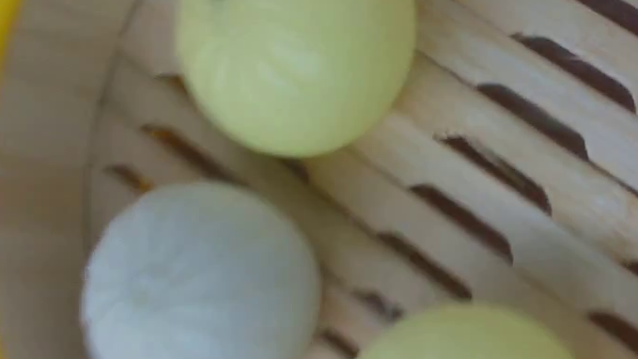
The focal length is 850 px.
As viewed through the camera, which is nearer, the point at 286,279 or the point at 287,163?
the point at 286,279

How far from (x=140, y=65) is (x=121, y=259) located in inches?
2.09

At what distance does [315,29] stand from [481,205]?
5.5 cm

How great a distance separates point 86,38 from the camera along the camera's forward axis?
204 mm

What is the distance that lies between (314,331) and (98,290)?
0.149 feet

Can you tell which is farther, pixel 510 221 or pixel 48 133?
pixel 48 133

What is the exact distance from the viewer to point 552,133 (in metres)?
0.187

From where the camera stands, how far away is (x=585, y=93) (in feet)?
0.599

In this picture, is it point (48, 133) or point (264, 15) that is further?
point (48, 133)

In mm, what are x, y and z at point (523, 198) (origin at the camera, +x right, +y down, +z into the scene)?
(46, 4, 187)

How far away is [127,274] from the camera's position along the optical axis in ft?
0.600

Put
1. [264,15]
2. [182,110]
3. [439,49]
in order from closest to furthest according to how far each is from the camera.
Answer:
1. [264,15]
2. [439,49]
3. [182,110]

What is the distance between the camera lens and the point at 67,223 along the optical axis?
0.720 feet

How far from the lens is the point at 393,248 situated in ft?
0.635

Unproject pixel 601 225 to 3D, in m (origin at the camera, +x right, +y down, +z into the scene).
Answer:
(0.060, 0.010, 0.176)

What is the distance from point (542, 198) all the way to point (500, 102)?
24 millimetres

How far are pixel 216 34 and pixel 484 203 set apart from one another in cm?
6.8

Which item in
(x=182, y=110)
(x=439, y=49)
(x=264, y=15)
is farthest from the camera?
(x=182, y=110)

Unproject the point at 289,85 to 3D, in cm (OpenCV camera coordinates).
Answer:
(-0.6, -1.9, 17.1)

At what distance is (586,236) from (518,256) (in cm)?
1.6

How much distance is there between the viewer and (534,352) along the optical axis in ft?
0.521

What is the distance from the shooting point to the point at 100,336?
18.4 cm

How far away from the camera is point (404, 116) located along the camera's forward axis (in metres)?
0.197
